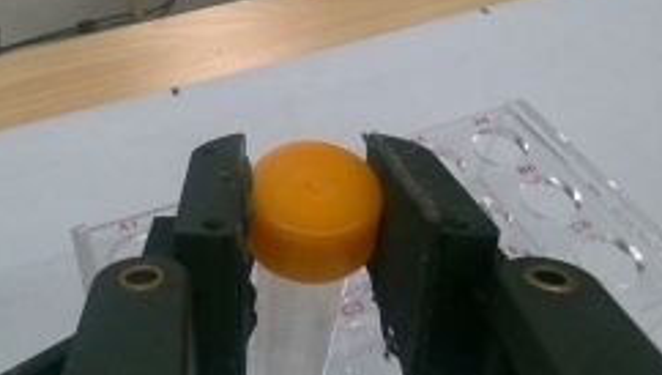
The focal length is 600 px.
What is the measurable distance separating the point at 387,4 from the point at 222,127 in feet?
0.592

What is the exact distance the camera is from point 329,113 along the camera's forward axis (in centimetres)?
31.2

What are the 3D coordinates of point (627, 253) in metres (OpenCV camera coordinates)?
(0.080, 0.018, 0.176)

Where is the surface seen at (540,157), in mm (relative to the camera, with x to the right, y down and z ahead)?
(65, -10, 197)

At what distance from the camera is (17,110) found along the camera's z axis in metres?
0.326

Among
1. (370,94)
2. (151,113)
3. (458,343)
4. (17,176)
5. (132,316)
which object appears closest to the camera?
(132,316)

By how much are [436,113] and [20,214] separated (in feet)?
0.690

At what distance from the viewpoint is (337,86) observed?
32.8 centimetres

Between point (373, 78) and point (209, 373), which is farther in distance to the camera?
point (373, 78)

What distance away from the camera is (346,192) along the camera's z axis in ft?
0.320

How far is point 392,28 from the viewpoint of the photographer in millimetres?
400

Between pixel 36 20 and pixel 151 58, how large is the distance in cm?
138.1

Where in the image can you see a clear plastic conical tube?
[296,329]

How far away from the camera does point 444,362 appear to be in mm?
85

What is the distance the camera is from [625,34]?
0.375 metres

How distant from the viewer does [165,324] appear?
63 mm

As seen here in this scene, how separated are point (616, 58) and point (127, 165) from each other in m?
0.277

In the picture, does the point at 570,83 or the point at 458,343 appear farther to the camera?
the point at 570,83
